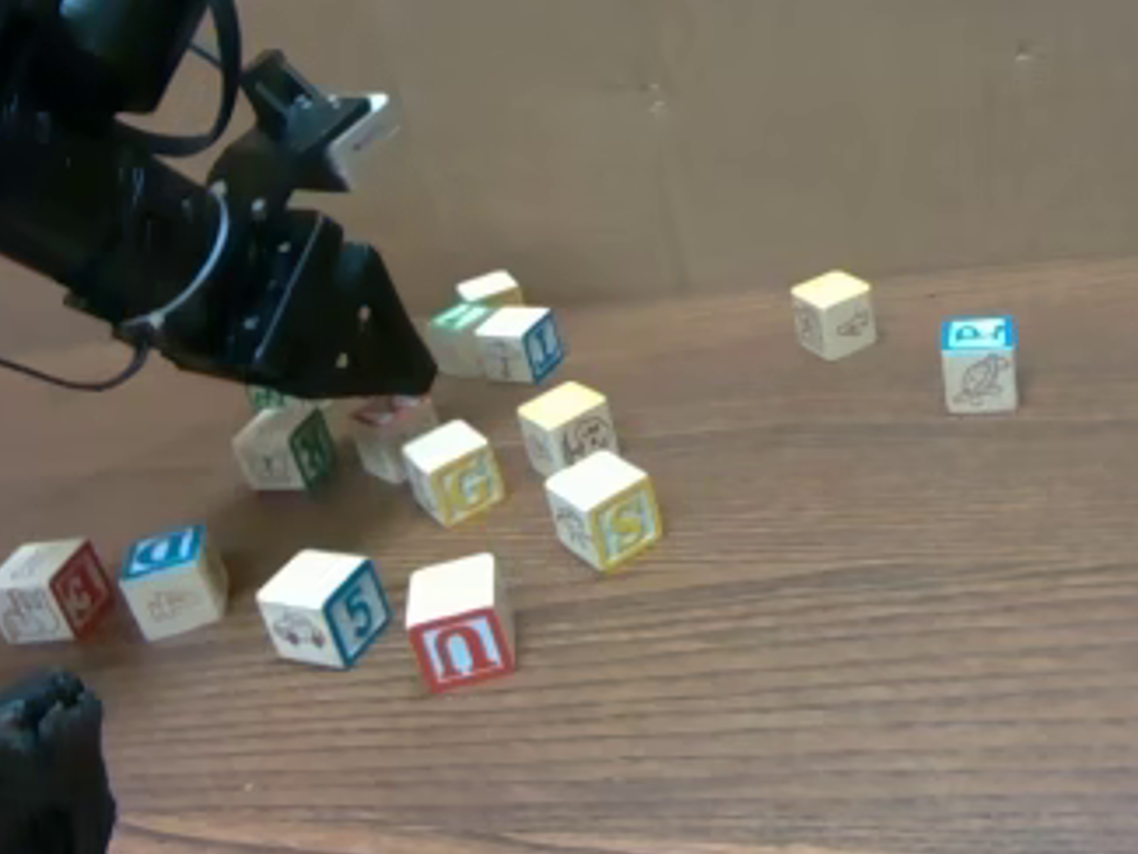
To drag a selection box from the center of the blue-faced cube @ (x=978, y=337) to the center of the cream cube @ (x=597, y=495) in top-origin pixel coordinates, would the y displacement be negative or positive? positive
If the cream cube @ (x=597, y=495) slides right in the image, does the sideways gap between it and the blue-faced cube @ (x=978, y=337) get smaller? yes
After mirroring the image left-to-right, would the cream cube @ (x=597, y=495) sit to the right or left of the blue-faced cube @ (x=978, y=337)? right
